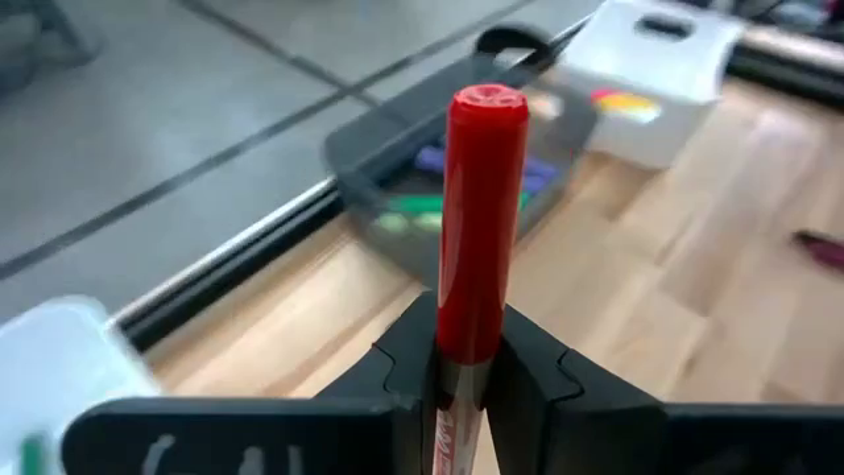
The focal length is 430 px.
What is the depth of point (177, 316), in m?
0.294
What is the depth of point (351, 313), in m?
0.308
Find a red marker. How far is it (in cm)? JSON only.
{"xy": [488, 111], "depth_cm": 5.7}
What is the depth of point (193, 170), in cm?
175.0
